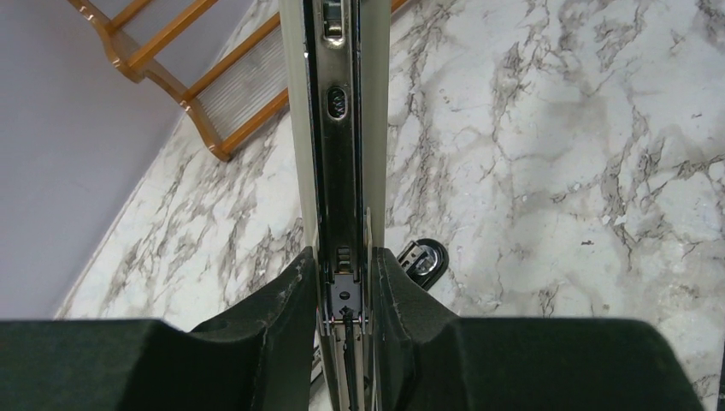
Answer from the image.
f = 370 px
Report the point-to-point distance between the surface at 142,162 and the surface at 604,160. I need it in mm. -> 641
Does the surface at 453,153 or the surface at 142,162 sit farther from the camera? -> surface at 142,162
I want the one farther from the camera, the surface at 604,160 or the surface at 342,292. -> surface at 604,160
How far is the surface at 453,153 away from the surface at 65,206? I need it in mm. -> 543
Looking at this photo, what's the depth of the surface at 465,17? I need it in mm. -> 473
How far does the surface at 109,239 lie from the point of view of this shot? I need it in mm. -> 560
what depth is the surface at 65,206 at
I need it in mm. -> 524
